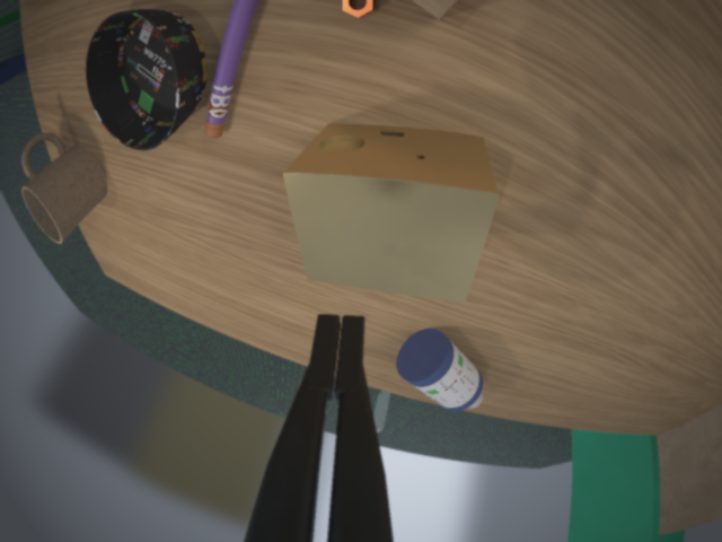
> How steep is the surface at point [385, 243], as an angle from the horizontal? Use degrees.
0
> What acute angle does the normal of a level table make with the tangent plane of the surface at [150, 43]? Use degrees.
90
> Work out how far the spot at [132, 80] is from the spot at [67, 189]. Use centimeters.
15.5
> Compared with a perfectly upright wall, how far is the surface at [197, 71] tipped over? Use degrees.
11
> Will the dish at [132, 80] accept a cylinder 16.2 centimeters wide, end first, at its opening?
no
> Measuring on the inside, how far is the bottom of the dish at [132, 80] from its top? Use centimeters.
3.6
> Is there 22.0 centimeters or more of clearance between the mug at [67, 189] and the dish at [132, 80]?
no
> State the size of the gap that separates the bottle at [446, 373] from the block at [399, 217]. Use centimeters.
12.3
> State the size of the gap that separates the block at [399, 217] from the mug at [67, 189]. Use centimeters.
29.8
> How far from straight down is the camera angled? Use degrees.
49
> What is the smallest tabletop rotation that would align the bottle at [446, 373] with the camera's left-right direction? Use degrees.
49
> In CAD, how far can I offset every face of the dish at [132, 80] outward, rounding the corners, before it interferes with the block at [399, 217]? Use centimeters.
9.4
